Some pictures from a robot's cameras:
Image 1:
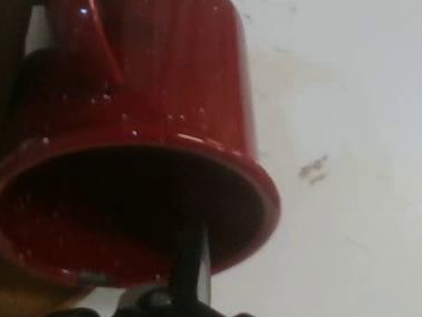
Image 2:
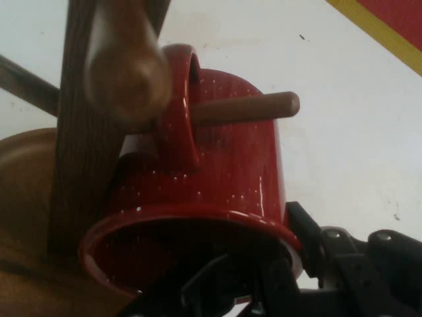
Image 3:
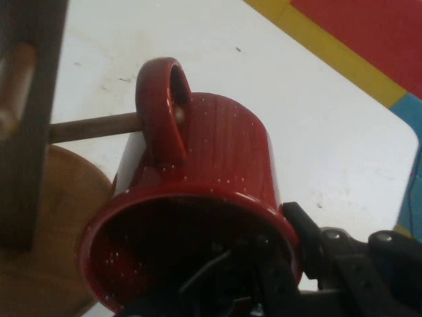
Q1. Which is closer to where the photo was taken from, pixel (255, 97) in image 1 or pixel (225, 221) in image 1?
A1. That's pixel (225, 221) in image 1.

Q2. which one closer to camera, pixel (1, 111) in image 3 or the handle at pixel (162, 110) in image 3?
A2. Should be pixel (1, 111) in image 3.

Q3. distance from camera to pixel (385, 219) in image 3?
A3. 44.9 cm, roughly.

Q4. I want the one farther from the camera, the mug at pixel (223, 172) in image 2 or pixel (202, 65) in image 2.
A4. Pixel (202, 65) in image 2, I'd say.

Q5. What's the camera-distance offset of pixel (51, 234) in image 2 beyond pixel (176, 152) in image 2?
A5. I'd say 7.2 cm.

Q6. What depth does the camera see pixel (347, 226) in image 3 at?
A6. Roughly 42.2 cm from the viewpoint.

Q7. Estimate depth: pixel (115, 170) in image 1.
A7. 28.9 cm or so.

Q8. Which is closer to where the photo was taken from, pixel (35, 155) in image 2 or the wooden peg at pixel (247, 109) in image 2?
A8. The wooden peg at pixel (247, 109) in image 2.

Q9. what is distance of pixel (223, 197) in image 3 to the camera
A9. Around 13.6 cm.

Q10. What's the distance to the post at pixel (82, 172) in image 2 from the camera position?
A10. Approximately 15.9 cm.

